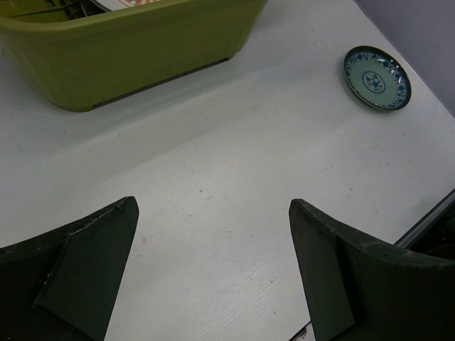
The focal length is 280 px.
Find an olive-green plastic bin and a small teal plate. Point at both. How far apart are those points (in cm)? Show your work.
Olive-green plastic bin: pixel (82, 62), depth ≈ 28.7 cm
Small teal plate: pixel (377, 77), depth ≈ 55.8 cm
Difference across the image ≈ 46.4 cm
Depth difference = 55.8 - 28.7 = 27.1 cm
Distance = √(difference across the image² + depth difference²) = √(46.4² + 27.1²) = 53.7 cm
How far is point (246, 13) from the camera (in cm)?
37.0
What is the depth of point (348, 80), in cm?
52.1
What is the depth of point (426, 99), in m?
0.58
